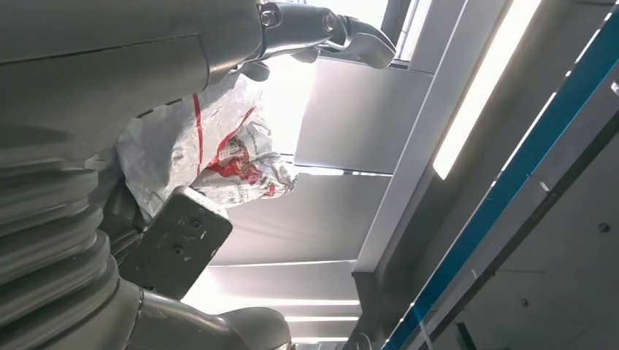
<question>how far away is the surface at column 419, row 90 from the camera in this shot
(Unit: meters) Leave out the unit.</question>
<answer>3.170</answer>
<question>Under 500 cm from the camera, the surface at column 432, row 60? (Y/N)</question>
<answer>Y</answer>
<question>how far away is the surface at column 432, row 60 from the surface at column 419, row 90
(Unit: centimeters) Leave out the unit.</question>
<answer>30.5</answer>
